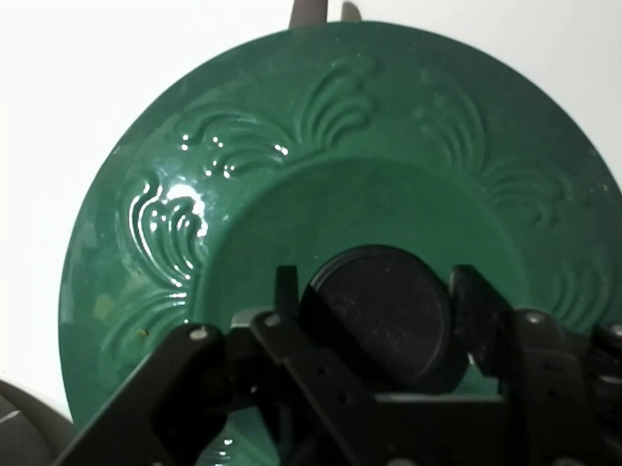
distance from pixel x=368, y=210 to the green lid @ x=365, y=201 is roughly 3 mm
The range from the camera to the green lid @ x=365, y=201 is 179 mm.
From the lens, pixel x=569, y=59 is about 249 mm away.
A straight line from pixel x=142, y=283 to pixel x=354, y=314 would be 81 mm long.
